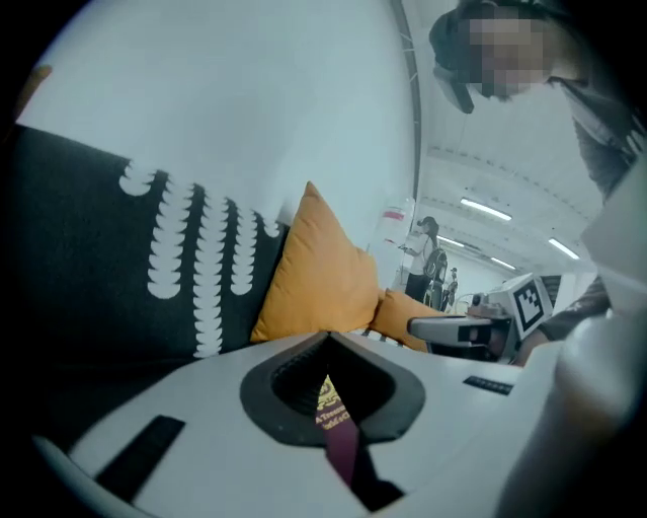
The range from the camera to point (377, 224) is 130.2cm.
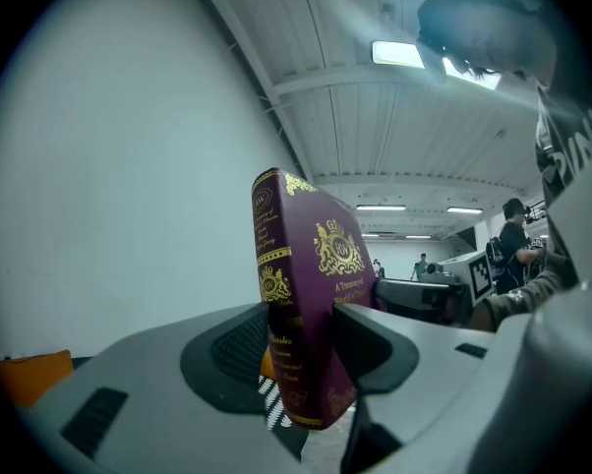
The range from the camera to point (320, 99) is 125.0cm.
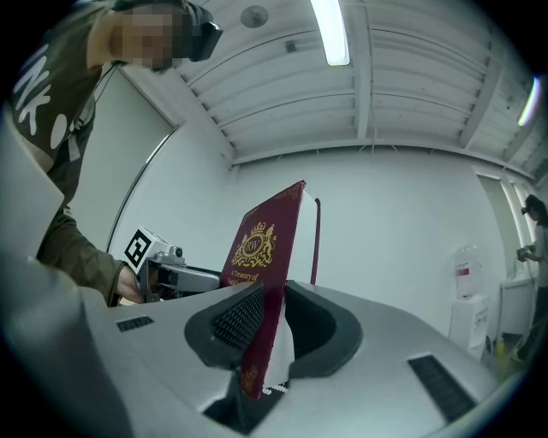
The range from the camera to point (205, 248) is 146.8cm.
